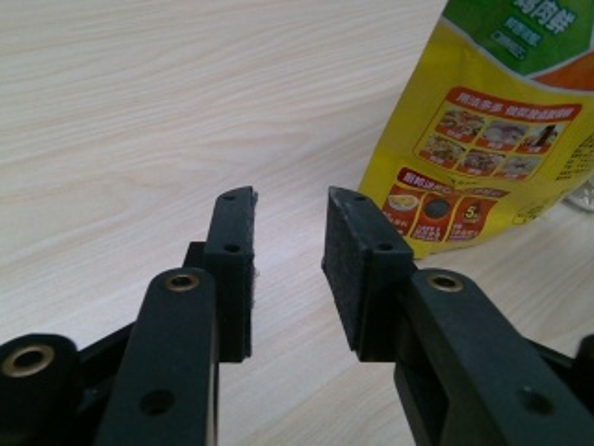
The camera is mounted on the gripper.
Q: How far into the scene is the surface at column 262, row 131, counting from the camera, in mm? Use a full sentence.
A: The range from the camera to the surface at column 262, row 131 is 262 mm.
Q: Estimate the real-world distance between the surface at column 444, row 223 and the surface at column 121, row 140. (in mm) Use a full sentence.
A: Measured in 3D, the distance from the surface at column 444, row 223 to the surface at column 121, row 140 is 186 mm.
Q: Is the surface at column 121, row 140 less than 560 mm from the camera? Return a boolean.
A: true
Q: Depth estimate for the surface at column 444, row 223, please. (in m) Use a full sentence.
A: The z-distance from the camera to the surface at column 444, row 223 is 0.206 m.
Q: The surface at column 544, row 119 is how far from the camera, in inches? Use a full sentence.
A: The range from the camera to the surface at column 544, row 119 is 6.3 in.
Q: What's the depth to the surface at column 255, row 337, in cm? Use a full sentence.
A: The range from the camera to the surface at column 255, row 337 is 17.4 cm.
